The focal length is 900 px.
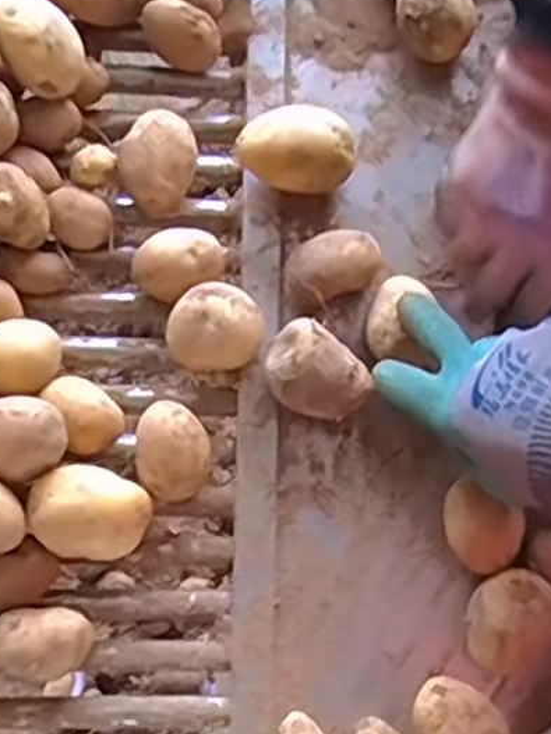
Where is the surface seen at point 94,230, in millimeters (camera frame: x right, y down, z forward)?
(-109, -82, 557)

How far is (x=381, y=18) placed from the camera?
610 mm

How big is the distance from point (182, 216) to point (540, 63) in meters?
0.238

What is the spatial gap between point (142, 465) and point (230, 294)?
0.112 meters

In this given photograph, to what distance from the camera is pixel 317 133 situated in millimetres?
547

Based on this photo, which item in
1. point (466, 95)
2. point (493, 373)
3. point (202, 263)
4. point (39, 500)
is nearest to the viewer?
point (493, 373)

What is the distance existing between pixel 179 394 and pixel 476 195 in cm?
21.4

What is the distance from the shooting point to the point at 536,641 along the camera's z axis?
484 mm

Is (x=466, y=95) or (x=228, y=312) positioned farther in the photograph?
(x=466, y=95)

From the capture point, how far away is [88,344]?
0.559 m

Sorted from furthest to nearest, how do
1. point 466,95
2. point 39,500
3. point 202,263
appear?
1. point 466,95
2. point 202,263
3. point 39,500

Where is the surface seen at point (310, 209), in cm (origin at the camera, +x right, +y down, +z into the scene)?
(2.3, -10.0, 58.6)

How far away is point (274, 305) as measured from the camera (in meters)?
0.570

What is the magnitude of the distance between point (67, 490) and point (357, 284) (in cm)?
20.9

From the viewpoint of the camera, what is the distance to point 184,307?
0.532 m

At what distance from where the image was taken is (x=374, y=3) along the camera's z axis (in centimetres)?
61.3

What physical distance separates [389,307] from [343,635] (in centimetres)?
19.7

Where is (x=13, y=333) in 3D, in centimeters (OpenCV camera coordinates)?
(-14.8, -1.8, 52.1)

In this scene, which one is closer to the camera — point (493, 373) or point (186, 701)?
point (493, 373)

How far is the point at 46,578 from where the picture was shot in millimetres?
505

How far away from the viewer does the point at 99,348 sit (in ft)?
1.836

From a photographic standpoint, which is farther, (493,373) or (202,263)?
(202,263)

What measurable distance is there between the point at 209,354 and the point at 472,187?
0.575 feet
